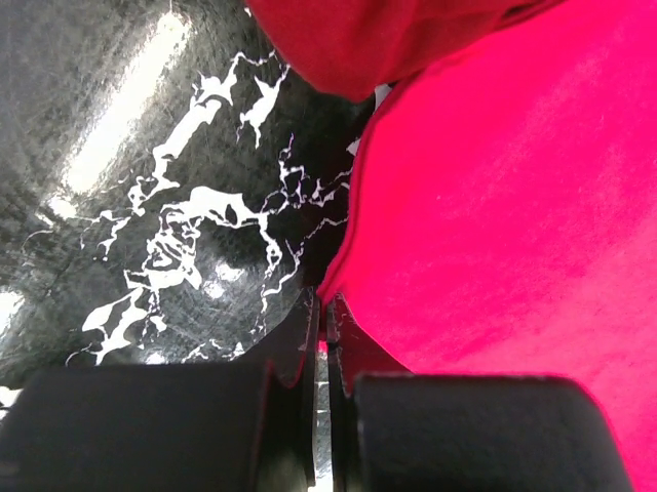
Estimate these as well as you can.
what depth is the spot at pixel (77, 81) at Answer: Approx. 12 centimeters
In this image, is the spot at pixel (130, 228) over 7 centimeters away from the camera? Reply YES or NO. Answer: YES
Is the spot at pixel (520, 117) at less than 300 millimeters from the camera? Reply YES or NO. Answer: YES
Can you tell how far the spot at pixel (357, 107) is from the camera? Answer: Approx. 14 centimeters
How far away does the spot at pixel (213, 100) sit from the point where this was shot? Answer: Approx. 13 centimeters
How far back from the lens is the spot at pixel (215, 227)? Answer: Approx. 15 centimeters
